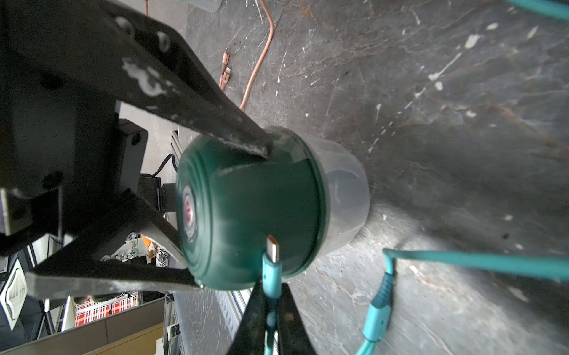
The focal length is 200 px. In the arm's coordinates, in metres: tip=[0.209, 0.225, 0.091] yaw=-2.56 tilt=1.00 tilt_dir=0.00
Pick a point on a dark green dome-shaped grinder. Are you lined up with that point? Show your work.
Dark green dome-shaped grinder: at (246, 197)
Spot straight below the gripper: (367, 253)
Error right in the picture ≈ 0.003 m
Error up in the picture ≈ 0.043 m
Picture right, in the arm's axes = (cos(yaw), sin(yaw)) = (cos(-2.56), sin(-2.56)) = (-0.836, -0.549)
Picture up, in the arm's axes = (-sin(yaw), cos(yaw)) = (0.549, -0.836)
Move = error right × picture right + error up × picture up = 0.003 × (-0.836, -0.549) + 0.043 × (0.549, -0.836) = (0.021, -0.038) m
New position = tip + move = (0.209, 0.225) + (0.021, -0.038) = (0.230, 0.187) m
Distance to move = √(0.021² + (-0.038)²) = 0.043 m
Lined up (within 0.02 m)? 0.043 ≥ 0.02, so no
